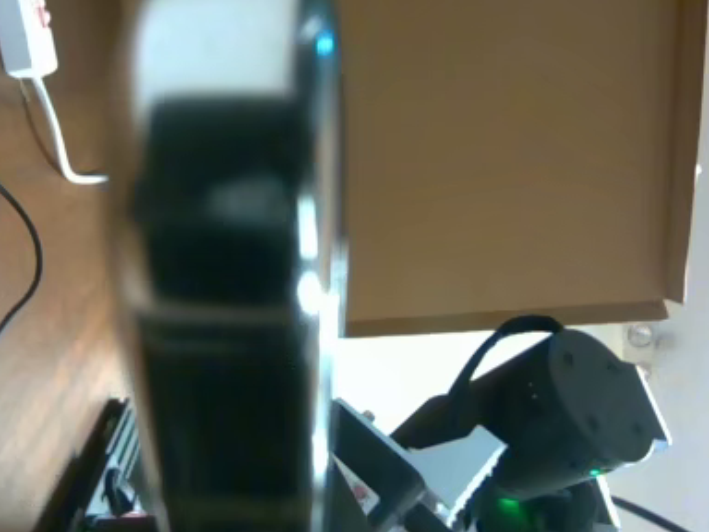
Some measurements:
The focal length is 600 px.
1. 70 inches: is the spot at (682,233) farther than that from the camera?
A) Yes
B) No
B
2. Say the depth of the spot at (501,60).
A) 21.5 inches
B) 32.8 inches
B
3. The spot at (91,213) and the spot at (516,398): which is further from the camera?
A) the spot at (91,213)
B) the spot at (516,398)
A
4. Tell me if the spot at (0,296) is beyond 10 inches from the camera.
A) Yes
B) No
A
